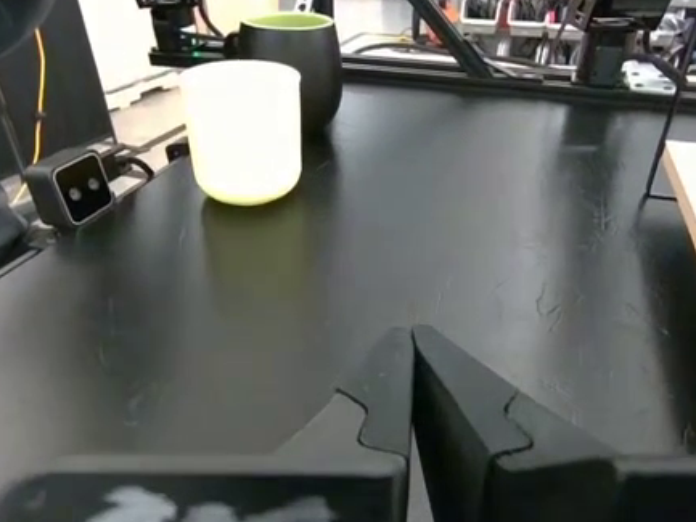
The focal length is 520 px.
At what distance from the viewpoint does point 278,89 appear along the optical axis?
14.06 inches

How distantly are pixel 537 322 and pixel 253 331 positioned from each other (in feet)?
0.51

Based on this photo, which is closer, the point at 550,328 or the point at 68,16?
the point at 550,328

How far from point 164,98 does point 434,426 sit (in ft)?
11.91

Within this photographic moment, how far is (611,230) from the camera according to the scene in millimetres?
360

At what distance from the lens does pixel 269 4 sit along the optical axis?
3402 mm

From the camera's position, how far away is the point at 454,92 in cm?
62.4

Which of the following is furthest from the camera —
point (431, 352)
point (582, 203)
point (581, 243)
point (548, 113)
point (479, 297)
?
point (548, 113)

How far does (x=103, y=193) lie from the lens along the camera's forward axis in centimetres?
39.1

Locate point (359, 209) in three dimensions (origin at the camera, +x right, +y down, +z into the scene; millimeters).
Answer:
(9, -39, 394)

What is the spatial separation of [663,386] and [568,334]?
49 mm

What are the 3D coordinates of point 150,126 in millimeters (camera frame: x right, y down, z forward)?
(-1097, -750, 2926)

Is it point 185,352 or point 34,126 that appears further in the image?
point 34,126

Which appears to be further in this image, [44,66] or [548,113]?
[44,66]

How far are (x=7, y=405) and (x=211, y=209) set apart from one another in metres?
0.19

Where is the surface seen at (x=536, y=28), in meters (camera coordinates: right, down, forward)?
(0.664, -0.822, 1.825)

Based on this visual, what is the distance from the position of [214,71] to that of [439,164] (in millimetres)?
200

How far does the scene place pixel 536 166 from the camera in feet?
1.48

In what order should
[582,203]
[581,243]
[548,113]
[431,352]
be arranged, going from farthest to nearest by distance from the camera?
[548,113], [582,203], [581,243], [431,352]

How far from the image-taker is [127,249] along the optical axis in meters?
0.35

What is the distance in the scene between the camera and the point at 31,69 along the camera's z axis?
2.27 metres

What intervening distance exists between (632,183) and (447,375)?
0.41m

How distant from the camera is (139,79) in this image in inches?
121.82
